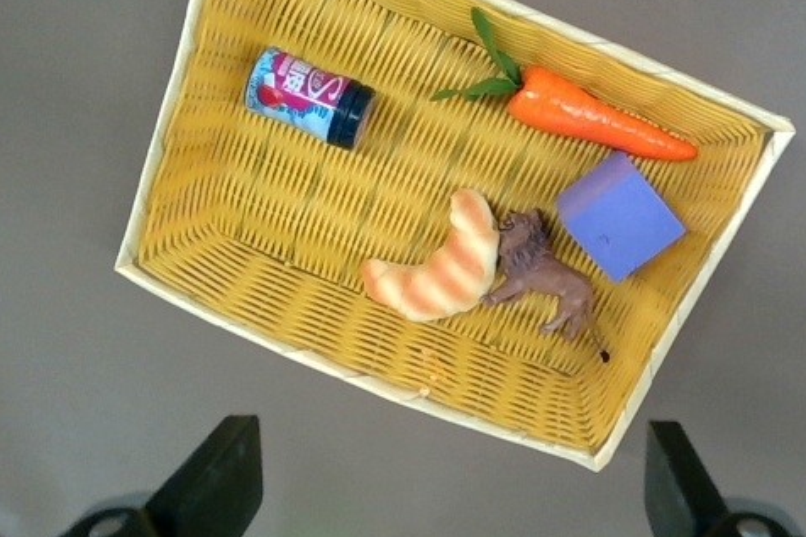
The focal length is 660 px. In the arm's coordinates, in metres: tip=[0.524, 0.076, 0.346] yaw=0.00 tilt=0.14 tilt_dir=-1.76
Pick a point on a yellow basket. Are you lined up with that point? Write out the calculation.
Yellow basket: at (256, 219)
Going straight down, the gripper lands at: (496, 162)
Gap right in the picture ≈ -0.189 m
Gap up in the picture ≈ -0.045 m
Picture right, in the arm's axes = (cos(yaw), sin(yaw)) = (cos(0.00), sin(0.00)) = (1.000, 0.000)
Picture up, in the arm's axes = (-sin(yaw), cos(yaw)) = (0.000, 1.000)
Move = gap right * picture right + gap up * picture up = -0.189 * (1.000, 0.000) + (-0.045) * (0.000, 1.000) = (-0.189, -0.045) m
Target = tip + move = (0.524, 0.076) + (-0.189, -0.045) = (0.335, 0.031) m
Distance to move = sqrt((-0.189)^2 + (-0.045)^2) = 0.194 m
Lined up (within 0.02 m)? 0.194 >= 0.02, so no
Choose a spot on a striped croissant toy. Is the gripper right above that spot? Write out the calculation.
Striped croissant toy: at (444, 287)
Going straight down, the gripper lands at: (496, 162)
Gap right in the picture ≈ -0.038 m
Gap up in the picture ≈ -0.087 m
Picture right, in the arm's axes = (cos(yaw), sin(yaw)) = (cos(0.00), sin(0.00)) = (1.000, 0.000)
Picture up, in the arm's axes = (-sin(yaw), cos(yaw)) = (0.000, 1.000)
Move = gap right * picture right + gap up * picture up = -0.038 * (1.000, 0.000) + (-0.087) * (0.000, 1.000) = (-0.038, -0.087) m
Target = tip + move = (0.524, 0.076) + (-0.038, -0.087) = (0.486, -0.011) m
Distance to move = sqrt((-0.038)^2 + (-0.087)^2) = 0.095 m
Lined up (within 0.02 m)? 0.095 >= 0.02, so no
